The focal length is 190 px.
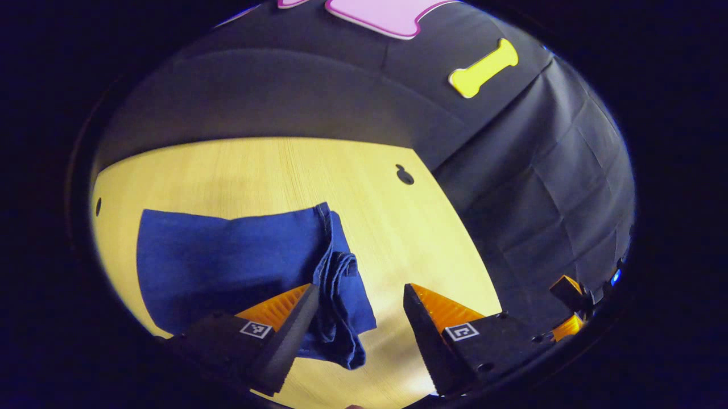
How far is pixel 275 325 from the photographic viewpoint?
7.5 cm

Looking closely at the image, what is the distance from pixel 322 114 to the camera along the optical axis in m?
0.28

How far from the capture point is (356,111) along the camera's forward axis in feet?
0.97

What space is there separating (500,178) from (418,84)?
58.7 centimetres

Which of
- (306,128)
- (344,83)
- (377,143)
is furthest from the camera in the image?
(377,143)

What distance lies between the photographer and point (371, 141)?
0.43 metres

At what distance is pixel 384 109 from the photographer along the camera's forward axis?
0.31 meters

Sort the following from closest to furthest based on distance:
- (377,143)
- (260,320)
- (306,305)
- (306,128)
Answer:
(260,320)
(306,305)
(306,128)
(377,143)

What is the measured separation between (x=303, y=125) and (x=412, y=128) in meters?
0.26

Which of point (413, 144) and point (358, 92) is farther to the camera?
point (413, 144)

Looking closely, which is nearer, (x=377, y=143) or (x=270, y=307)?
(x=270, y=307)

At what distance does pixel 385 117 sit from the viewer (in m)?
0.34

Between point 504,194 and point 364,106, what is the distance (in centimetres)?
69.3

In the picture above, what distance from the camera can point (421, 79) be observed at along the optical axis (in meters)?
0.24

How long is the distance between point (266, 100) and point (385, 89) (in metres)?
0.20

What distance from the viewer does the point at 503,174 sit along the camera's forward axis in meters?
0.58

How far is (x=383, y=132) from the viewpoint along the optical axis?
39.3 cm

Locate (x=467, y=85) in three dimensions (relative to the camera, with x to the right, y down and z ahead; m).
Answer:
(0.234, -0.316, 0.268)

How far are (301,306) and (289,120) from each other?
309 mm

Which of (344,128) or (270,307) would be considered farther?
(344,128)

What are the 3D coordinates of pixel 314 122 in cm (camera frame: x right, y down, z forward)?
(-9.3, -18.0, 29.3)

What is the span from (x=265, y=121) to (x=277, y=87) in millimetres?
76

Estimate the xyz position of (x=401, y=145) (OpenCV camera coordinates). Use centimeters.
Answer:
(10.5, -20.6, 48.4)
